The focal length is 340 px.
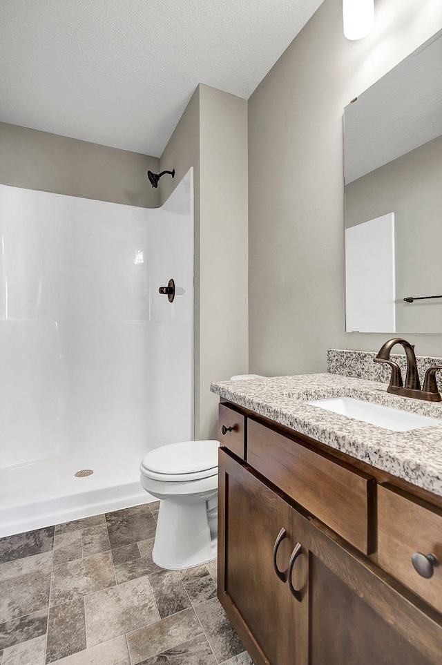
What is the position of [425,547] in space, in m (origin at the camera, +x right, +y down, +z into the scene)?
(0.29, 0.30, 0.48)

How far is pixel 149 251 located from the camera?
2.90 m

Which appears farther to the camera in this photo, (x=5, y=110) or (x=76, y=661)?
(x=5, y=110)

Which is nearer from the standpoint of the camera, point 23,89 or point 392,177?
point 392,177

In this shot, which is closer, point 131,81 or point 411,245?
point 411,245

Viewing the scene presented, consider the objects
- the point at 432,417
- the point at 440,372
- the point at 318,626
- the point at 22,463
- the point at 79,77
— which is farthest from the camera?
the point at 22,463

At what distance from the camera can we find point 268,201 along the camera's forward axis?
194cm

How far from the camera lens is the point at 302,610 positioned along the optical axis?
2.37 ft

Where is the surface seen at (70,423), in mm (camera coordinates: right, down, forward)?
(-1139, 691, 2590)

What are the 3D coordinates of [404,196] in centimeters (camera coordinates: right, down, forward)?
(62, -46, 116)

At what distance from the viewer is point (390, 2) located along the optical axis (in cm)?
120

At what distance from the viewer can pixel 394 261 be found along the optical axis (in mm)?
1200

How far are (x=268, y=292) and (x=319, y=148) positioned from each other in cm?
74

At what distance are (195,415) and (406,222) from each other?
4.83 feet

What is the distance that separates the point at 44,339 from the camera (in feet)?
8.30

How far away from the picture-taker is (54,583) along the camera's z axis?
138cm

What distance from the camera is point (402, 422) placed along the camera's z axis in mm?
916

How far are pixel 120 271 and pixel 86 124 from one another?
1061mm

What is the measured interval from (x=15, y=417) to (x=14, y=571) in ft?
3.89

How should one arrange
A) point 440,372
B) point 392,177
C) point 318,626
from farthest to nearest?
point 392,177 → point 440,372 → point 318,626

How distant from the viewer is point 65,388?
2.59 meters

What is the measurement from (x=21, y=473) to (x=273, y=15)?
291 cm

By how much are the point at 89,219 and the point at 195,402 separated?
1.68 metres
